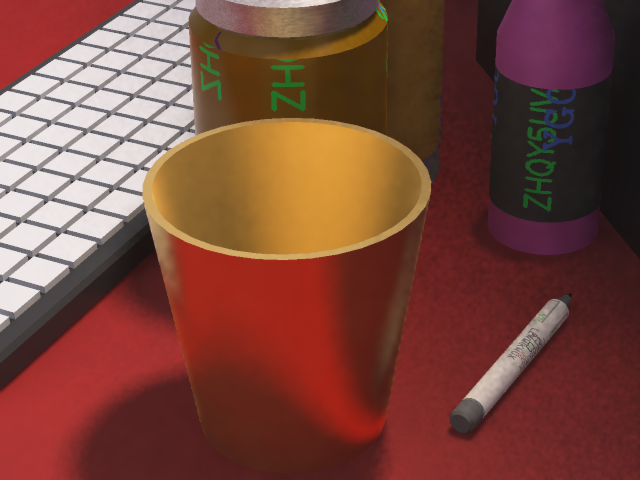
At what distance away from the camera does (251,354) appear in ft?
1.620

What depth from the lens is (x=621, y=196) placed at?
64.5 centimetres

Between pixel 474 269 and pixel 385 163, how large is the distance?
0.113m

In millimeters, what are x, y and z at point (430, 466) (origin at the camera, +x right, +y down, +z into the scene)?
(36, 75, 528)

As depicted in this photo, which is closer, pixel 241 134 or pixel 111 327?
pixel 241 134

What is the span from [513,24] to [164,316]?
172 mm

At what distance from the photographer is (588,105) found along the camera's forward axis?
60.9 centimetres

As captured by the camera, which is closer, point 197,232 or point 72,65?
point 197,232

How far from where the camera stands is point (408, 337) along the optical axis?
0.592m

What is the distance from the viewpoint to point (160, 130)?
70.0cm

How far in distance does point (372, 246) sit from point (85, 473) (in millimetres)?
130

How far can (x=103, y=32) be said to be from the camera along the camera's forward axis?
790 mm

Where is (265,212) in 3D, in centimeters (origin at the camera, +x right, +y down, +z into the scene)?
(-1.9, -0.9, 55.4)

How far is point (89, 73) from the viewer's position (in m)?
0.750

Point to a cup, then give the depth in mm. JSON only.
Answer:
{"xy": [289, 318], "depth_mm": 482}

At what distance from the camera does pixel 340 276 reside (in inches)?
18.72

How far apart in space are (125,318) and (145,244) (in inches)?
1.64

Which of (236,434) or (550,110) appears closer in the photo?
(236,434)
